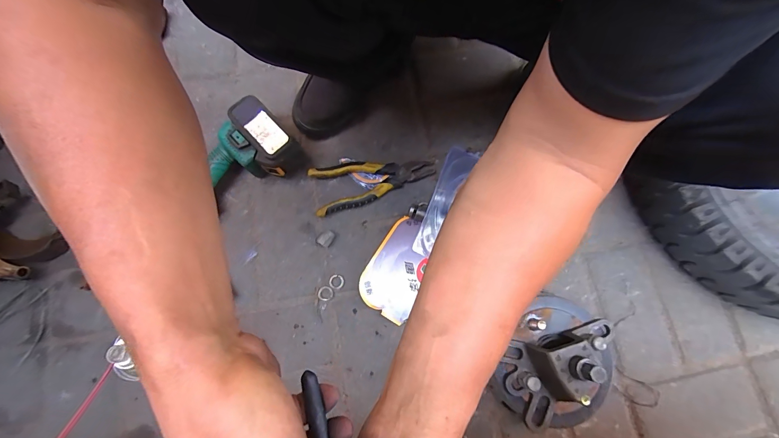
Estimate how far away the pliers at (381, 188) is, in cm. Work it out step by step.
Opposite edges: (316, 213), (434, 162)
Actual span parallel to the image plane ≈ 20.5 cm
Apparent span = √((434 - 316)² + (213 - 162)²) = 129 px
Focal length ≈ 350 px
Depth = focal length · actual span / apparent span = 350 · 20.5 / 129 = 55.6 cm
